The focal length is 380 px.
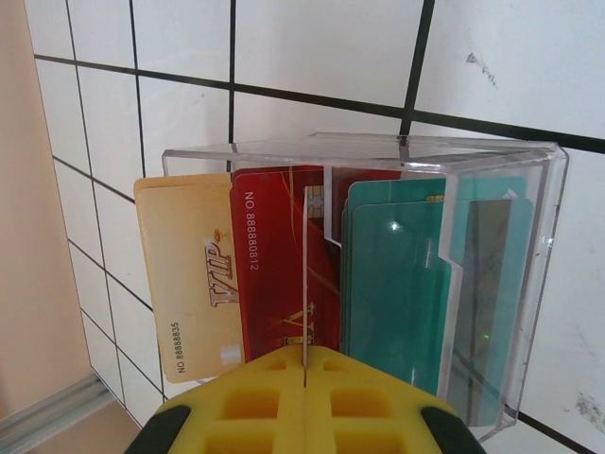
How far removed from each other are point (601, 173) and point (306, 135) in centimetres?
10.8

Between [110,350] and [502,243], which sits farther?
[110,350]

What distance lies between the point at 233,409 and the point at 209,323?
0.09 m

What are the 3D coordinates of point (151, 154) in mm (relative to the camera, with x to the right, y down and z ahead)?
(-106, -53, 265)

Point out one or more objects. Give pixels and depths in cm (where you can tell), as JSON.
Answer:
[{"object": "clear box", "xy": [378, 149]}, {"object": "red card", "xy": [274, 265], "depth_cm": 12.1}, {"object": "thin credit card", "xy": [306, 284]}, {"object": "tan VIP card", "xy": [189, 274], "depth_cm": 14.6}]

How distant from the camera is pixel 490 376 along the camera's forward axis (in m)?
0.13

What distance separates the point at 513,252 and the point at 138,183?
0.13 meters

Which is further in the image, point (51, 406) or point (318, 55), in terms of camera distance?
point (51, 406)

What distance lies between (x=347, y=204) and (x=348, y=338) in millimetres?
41

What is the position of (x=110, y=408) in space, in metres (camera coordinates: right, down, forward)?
(-0.285, 0.268, 0.554)

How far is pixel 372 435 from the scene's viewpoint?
5.9 cm

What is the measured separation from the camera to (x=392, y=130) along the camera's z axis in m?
0.14

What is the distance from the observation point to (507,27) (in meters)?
0.11

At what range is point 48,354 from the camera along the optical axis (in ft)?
1.68

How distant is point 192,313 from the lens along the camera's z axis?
0.15 metres

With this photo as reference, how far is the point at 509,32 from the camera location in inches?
4.37

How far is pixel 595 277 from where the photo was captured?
113 mm

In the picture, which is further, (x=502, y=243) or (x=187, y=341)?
(x=187, y=341)
